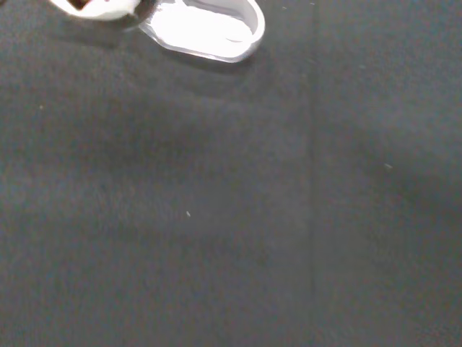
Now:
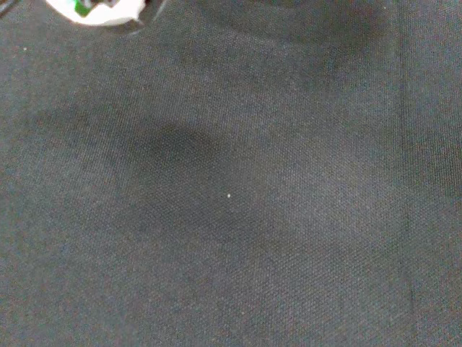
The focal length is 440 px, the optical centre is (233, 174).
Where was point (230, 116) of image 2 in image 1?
[191, 154]
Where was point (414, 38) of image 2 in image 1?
[327, 96]
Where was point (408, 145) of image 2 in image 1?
[318, 175]
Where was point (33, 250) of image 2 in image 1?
[50, 250]
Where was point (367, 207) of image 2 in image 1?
[287, 218]
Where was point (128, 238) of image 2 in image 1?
[117, 242]
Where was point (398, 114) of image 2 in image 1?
[312, 152]
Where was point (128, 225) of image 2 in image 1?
[117, 232]
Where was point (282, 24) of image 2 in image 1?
[231, 86]
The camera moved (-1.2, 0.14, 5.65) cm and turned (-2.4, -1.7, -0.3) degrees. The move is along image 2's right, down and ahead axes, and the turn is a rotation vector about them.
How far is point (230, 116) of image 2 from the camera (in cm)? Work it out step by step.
Match in image 1: (191, 154)
Lens distortion: small
Without the rotation = (191, 154) rotated by (2.4, 1.7, 0.3) degrees = (204, 135)
Shift in x = 204 - 230 = -26 px
Pixels from centre = 204 - 233 = -29 px
Depth = (focal length * move right - pixels from centre * move ahead) / shift = (440 * (-1.2) - (-29) * 5.65) / (-26) = (-528 - (-163.85)) / (-26) = -364.15 / (-26) = 14.0 cm
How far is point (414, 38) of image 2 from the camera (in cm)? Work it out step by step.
Match in image 1: (327, 96)
Lens distortion: small
Without the rotation = (327, 96) rotated by (2.4, 1.7, 0.3) degrees = (342, 77)
Shift in x = 342 - 414 = -72 px
Pixels from centre = 342 - 233 = 109 px
Depth = (focal length * move right - pixels from centre * move ahead) / shift = (440 * (-1.2) - 109 * 5.65) / (-72) = (-528 - 615.85) / (-72) = -1143.85 / (-72) = 15.9 cm
